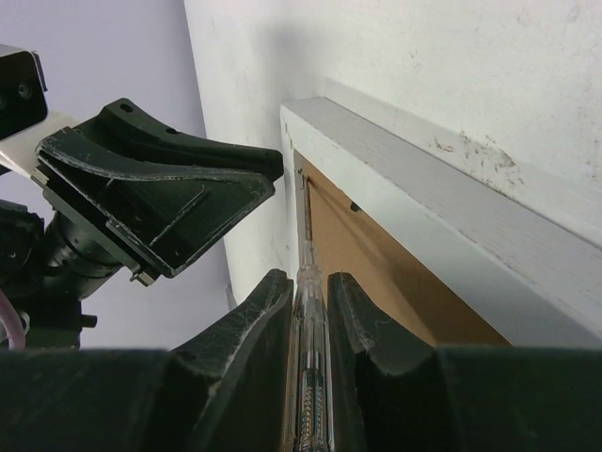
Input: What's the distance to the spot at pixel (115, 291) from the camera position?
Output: The distance between the lens and the spot at pixel (115, 291) is 31.3 inches.
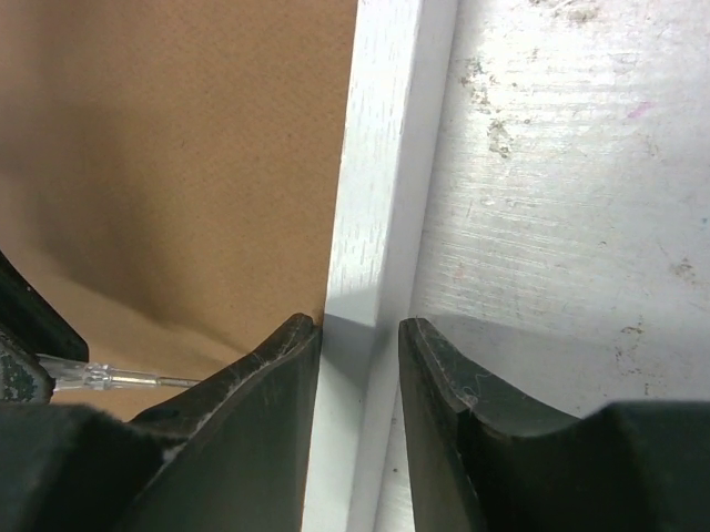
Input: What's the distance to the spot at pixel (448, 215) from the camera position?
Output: The distance between the lens and the spot at pixel (448, 215) is 5.8 inches.
